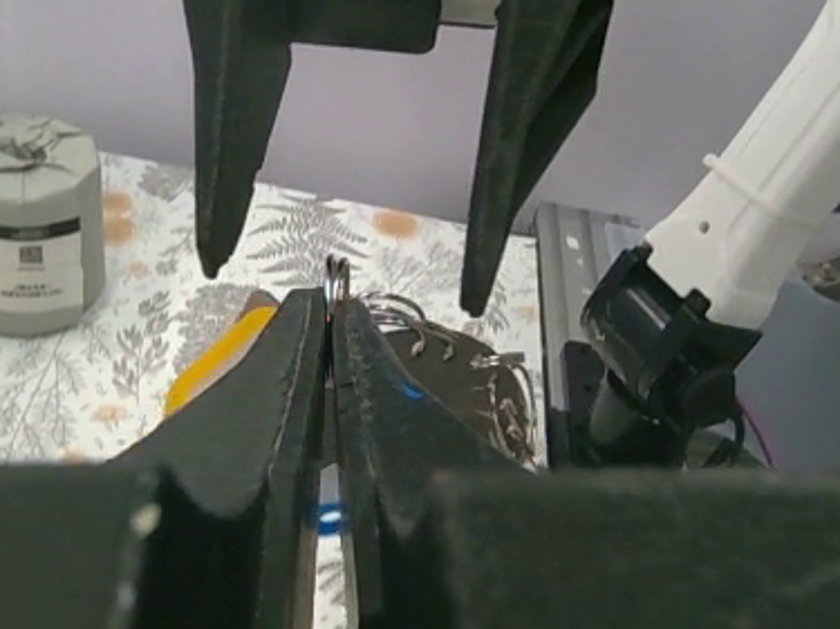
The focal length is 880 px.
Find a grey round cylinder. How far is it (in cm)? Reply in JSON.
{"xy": [19, 211], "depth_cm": 53.6}
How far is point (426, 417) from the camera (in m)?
0.09
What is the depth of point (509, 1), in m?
0.17
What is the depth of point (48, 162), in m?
0.57
